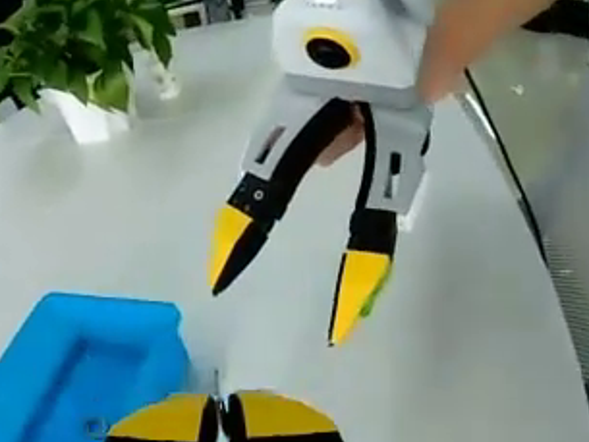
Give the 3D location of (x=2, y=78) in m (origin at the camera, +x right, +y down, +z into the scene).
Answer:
(-0.438, -0.223, 0.480)

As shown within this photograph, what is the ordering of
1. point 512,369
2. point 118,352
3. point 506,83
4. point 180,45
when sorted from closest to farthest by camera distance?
point 512,369 → point 118,352 → point 180,45 → point 506,83

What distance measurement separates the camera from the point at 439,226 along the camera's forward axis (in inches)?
14.39

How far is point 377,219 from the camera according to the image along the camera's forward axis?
197mm

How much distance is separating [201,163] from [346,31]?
0.39 m

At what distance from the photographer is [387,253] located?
7.50 inches

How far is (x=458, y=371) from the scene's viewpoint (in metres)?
0.24

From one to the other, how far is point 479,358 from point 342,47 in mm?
215

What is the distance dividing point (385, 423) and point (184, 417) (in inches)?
6.72

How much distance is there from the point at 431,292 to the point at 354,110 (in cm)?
15.5

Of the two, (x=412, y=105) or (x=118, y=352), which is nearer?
(x=412, y=105)

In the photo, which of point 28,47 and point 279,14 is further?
point 28,47

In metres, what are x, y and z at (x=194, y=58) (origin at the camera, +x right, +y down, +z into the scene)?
(-0.282, -0.477, 1.102)

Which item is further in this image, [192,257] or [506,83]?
[506,83]

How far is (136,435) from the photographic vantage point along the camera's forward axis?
79mm

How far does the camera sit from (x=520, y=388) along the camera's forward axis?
0.22 meters

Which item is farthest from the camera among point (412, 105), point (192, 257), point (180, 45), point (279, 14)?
point (180, 45)

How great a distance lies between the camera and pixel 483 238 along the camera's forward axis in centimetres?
34.4

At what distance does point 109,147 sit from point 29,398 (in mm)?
491

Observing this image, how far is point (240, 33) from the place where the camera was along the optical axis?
1.34 m

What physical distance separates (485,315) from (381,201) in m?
0.15

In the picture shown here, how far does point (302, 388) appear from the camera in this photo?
252mm

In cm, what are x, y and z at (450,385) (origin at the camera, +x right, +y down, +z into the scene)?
(10.6, 10.5, 23.8)
